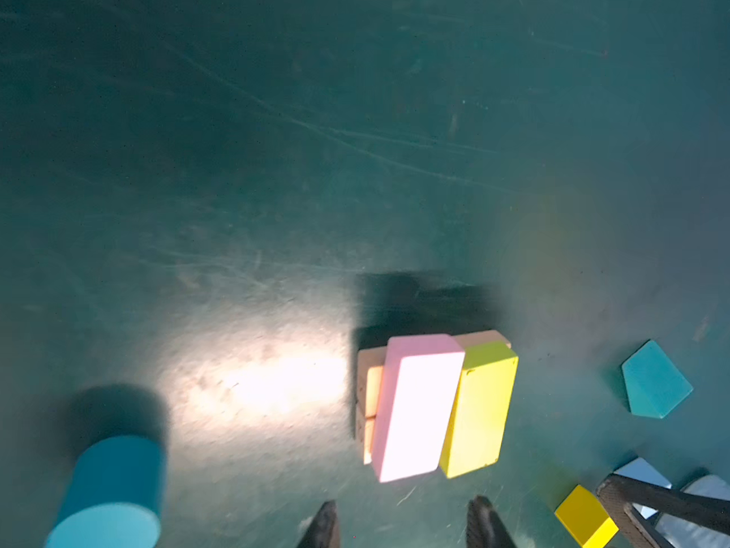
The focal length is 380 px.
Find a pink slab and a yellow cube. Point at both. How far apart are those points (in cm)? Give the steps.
Pink slab: at (423, 363), depth ≈ 15.2 cm
Yellow cube: at (487, 379), depth ≈ 17.0 cm
Offset in the image plane ≈ 3.1 cm
Depth offset = 17.0 − 15.2 = 1.8 cm
Distance = √(offset in the image plane² + depth offset²) = √(3.1² + 1.8²) = 3.6 cm
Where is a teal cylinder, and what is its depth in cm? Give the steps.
Location: (106, 530)
Edge pixels: (68, 491), (160, 527)
Size in pixels = √((160 − 68)² + (527 − 491)²) = 99 px
True size ≈ 3.2 cm
Distance from the camera = focal length × true size ÷ size in pixels = 380 × 3.2 ÷ 99 = 12.3 cm
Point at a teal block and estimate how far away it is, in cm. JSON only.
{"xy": [657, 386], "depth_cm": 26.0}
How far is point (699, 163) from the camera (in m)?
0.214
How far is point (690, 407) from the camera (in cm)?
33.4
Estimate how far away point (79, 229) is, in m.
0.115
